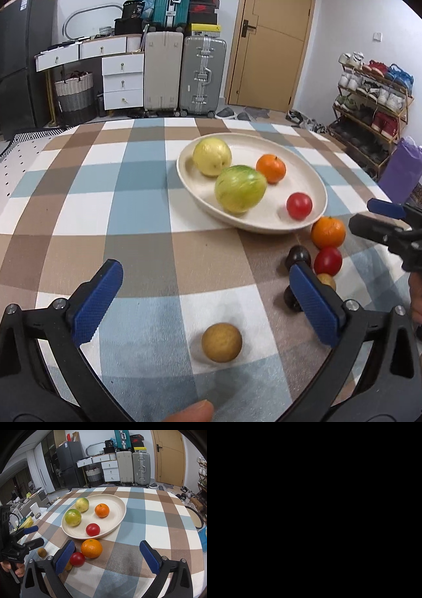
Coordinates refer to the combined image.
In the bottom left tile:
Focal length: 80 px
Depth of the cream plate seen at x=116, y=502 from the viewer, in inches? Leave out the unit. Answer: 10.0
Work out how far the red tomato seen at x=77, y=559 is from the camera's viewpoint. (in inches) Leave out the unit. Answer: 4.8
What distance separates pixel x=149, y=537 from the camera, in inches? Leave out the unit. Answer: 6.1
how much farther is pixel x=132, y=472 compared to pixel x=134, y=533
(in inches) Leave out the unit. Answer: 53.9
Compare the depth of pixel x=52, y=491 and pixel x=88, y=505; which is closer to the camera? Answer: pixel x=88, y=505
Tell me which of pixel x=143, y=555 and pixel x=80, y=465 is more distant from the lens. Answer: pixel x=80, y=465
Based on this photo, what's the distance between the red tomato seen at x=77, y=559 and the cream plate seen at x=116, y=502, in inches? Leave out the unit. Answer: 7.9
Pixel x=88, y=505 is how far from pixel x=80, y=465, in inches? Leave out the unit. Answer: 84.9
